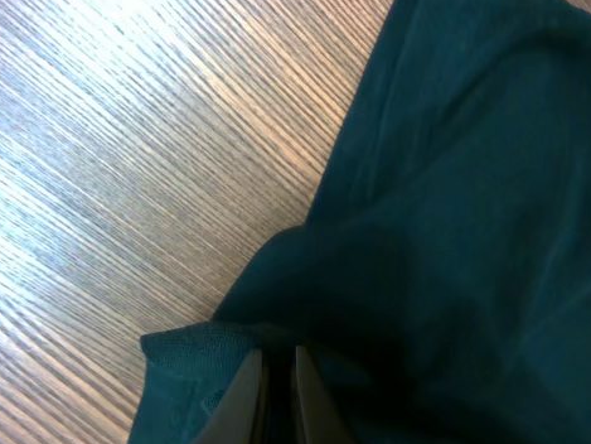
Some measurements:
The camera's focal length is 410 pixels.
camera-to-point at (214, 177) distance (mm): 174
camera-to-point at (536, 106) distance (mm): 190
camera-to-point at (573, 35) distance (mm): 184
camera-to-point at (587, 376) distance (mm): 231
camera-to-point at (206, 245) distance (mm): 179
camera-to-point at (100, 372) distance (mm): 184
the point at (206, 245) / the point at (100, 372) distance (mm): 78
